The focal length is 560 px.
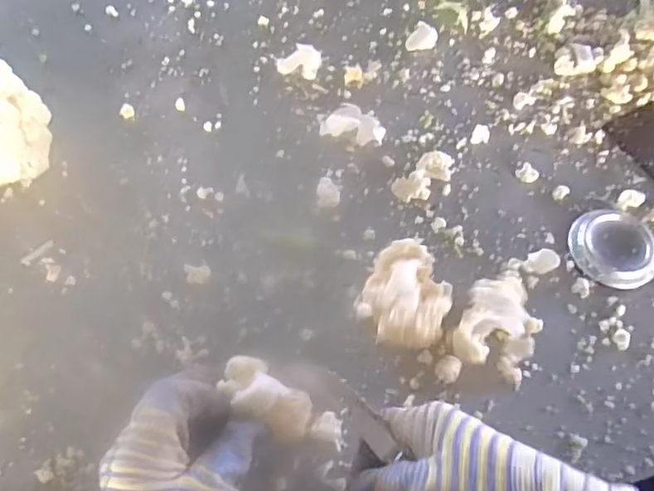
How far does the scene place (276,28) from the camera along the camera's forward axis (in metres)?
0.516

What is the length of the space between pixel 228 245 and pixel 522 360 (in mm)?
218

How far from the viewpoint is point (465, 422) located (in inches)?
11.29

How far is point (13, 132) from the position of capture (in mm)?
388

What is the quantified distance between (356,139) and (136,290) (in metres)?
0.205

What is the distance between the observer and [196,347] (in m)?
0.372

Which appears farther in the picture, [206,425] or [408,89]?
[408,89]

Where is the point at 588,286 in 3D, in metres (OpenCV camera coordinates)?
(0.184, 0.029, 0.397)

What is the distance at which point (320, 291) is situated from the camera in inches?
15.54

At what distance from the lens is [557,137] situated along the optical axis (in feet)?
1.503

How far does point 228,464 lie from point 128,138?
0.928ft

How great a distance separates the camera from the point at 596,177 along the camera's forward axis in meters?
0.440

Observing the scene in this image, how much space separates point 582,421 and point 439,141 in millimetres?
231

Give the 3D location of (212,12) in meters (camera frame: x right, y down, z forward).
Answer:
(-0.107, -0.218, 0.526)

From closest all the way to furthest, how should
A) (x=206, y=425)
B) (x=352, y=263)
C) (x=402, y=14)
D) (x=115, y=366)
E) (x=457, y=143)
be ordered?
(x=206, y=425)
(x=115, y=366)
(x=352, y=263)
(x=457, y=143)
(x=402, y=14)

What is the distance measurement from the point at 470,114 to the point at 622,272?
0.567 ft

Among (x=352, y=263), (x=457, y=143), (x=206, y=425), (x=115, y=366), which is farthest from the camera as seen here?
(x=457, y=143)

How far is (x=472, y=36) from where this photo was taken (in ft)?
1.678

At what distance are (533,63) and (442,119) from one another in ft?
0.345

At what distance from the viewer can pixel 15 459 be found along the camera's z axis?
1.126 feet

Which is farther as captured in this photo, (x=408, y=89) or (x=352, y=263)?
(x=408, y=89)

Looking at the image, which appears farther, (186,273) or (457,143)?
(457,143)

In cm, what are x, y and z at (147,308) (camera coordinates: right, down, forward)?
(-12.3, 4.3, 38.7)
